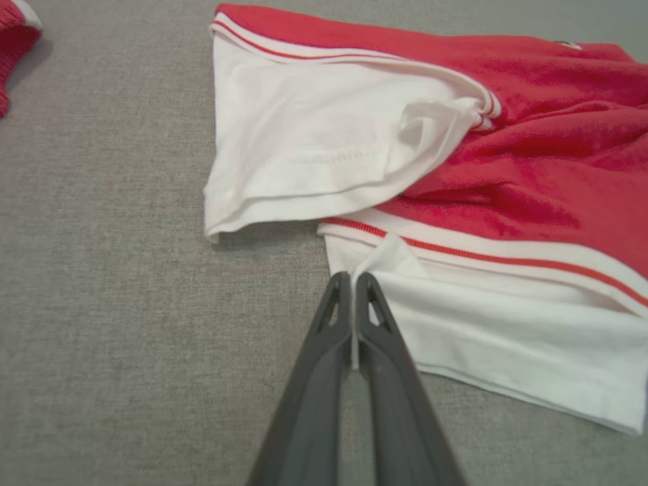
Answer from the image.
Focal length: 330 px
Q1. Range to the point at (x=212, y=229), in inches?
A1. 5.0 in

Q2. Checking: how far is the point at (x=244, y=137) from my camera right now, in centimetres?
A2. 15.4 cm

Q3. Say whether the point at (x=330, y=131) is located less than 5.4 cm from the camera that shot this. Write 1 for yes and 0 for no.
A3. 0

